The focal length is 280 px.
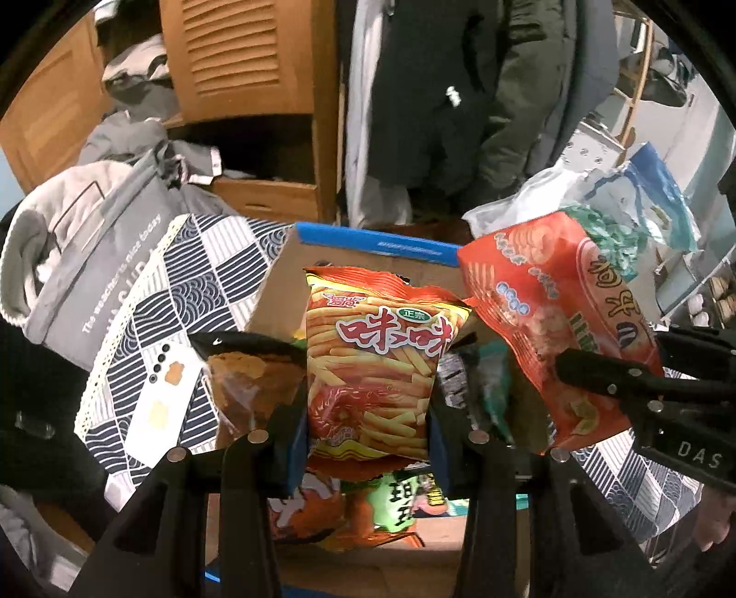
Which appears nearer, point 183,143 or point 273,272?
point 273,272

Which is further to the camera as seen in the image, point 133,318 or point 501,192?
point 501,192

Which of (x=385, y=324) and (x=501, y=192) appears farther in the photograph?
(x=501, y=192)

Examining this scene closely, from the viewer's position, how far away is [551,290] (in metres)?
0.12

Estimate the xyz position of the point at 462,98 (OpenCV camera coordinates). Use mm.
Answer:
(169, -374, 374)

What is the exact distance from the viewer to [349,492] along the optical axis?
190 millimetres

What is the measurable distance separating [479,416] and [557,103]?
505 mm

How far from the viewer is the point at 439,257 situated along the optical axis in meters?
0.26

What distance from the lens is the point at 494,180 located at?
43.6cm

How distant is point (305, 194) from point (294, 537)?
0.72 m

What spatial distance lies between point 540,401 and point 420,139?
0.45 m

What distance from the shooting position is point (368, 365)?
0.315 ft

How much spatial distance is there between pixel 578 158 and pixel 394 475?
0.80 meters

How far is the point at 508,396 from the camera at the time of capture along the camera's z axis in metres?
0.21

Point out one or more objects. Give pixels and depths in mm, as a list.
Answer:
- blue-rimmed cardboard box (368, 242): 257 mm
- patterned cloth (184, 276): 340 mm

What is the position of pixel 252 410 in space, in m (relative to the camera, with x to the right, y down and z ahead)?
(-0.056, 0.050, 0.125)

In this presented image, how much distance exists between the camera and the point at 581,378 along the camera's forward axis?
0.355 feet

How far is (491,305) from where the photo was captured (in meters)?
0.14
